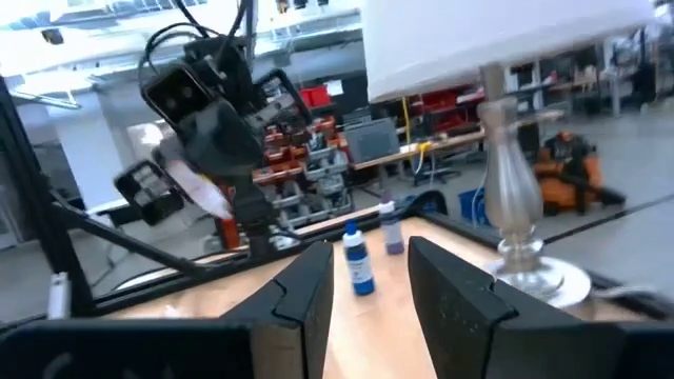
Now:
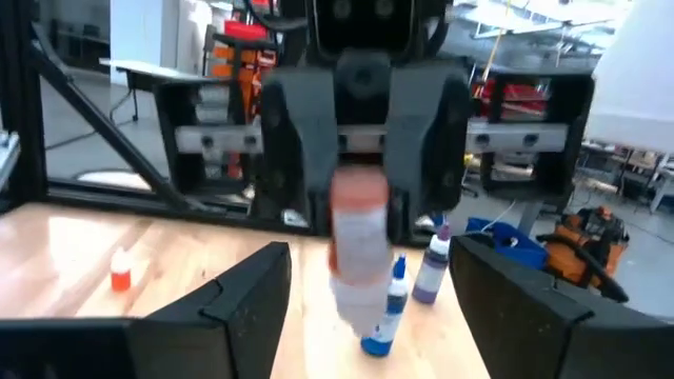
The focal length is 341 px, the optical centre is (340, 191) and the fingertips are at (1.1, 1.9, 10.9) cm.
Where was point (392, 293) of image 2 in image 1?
[347, 245]
